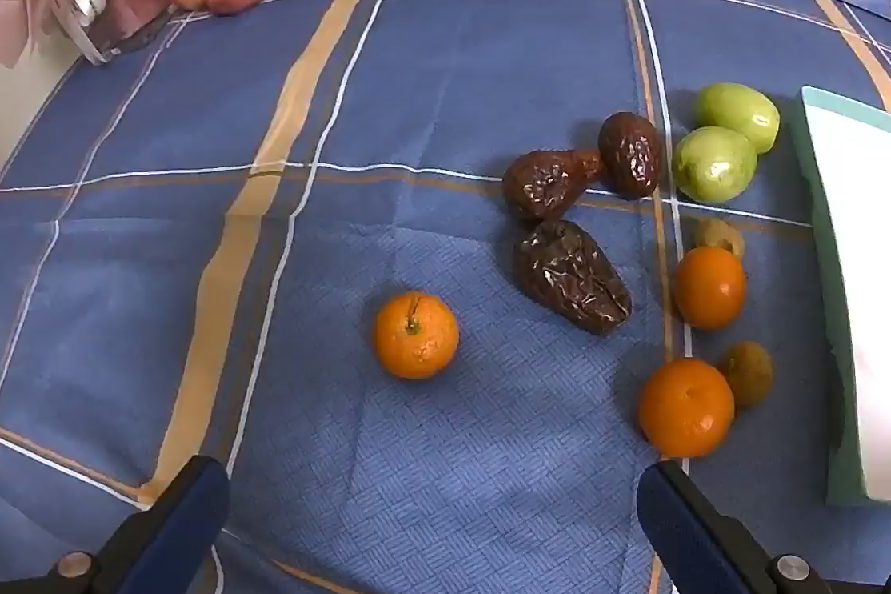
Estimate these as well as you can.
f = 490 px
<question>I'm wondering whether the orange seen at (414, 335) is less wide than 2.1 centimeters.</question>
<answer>No.</answer>
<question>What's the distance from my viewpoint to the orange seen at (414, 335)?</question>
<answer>Around 0.191 meters.</answer>
